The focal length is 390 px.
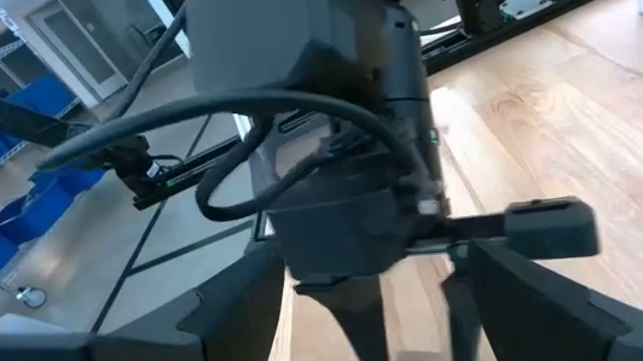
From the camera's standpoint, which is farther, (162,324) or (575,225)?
(575,225)

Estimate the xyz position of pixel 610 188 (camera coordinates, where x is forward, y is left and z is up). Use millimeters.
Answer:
(285, -219, -6)

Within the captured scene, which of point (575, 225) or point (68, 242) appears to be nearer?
point (575, 225)

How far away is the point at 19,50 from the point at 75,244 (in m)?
1.861

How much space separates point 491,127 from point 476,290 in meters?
0.353

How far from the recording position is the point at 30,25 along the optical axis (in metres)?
4.030

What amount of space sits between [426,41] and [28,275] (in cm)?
364.6

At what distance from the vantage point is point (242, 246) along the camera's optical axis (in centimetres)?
202.2

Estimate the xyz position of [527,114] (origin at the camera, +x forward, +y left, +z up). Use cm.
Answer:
(39.9, -21.5, 6.9)

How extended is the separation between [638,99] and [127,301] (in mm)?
2365

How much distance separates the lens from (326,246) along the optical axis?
155 millimetres

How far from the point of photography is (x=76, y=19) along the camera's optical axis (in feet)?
14.322

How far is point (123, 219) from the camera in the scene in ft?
10.228

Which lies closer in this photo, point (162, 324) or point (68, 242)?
point (162, 324)

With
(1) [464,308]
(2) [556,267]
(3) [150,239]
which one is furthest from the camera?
(3) [150,239]

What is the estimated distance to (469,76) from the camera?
51.2 cm

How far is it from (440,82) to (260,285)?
1.690 ft

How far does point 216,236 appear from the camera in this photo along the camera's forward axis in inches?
88.10

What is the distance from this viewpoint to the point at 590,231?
14.4cm

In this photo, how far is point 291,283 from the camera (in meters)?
0.376

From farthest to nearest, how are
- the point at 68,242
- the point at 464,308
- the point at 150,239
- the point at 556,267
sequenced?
the point at 68,242, the point at 150,239, the point at 556,267, the point at 464,308

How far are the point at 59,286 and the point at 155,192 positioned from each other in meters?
2.606

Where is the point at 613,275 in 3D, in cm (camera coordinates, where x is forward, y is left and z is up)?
(23.8, -18.5, -6.1)
